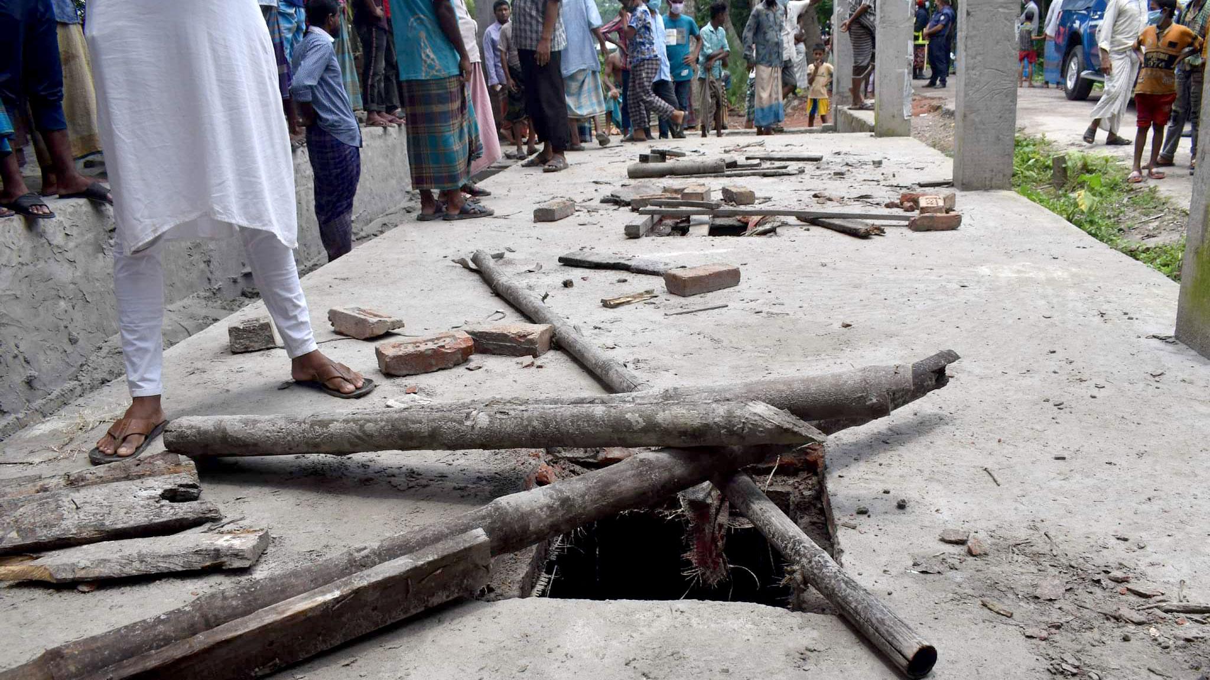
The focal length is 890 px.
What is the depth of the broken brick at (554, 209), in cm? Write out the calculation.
Endpoints: (532, 216), (575, 204)
Real size ≈ 31.4 cm
Size in pixels = sqrt((575 - 532)^2 + (216 - 204)^2) = 45 px
Distance = focal length * real size / size in pixels = 890 * 31.4 / 45 = 621.0 cm
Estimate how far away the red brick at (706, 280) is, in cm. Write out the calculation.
Endpoints: (664, 284), (740, 276)
Real size ≈ 36.5 cm
Size in pixels = sqrt((740 - 664)^2 + (284 - 276)^2) = 76 px
Distance = focal length * real size / size in pixels = 890 * 36.5 / 76 = 427.4 cm
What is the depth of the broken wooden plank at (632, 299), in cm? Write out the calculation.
Endpoints: (601, 305), (656, 294)
Real size ≈ 26.3 cm
Size in pixels = sqrt((656 - 601)^2 + (305 - 294)^2) = 56 px
Distance = focal length * real size / size in pixels = 890 * 26.3 / 56 = 418.0 cm
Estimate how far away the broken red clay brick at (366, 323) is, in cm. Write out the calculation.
Endpoints: (328, 310), (401, 328)
Real size ≈ 32.9 cm
Size in pixels = sqrt((401 - 328)^2 + (328 - 310)^2) = 75 px
Distance = focal length * real size / size in pixels = 890 * 32.9 / 75 = 390.4 cm
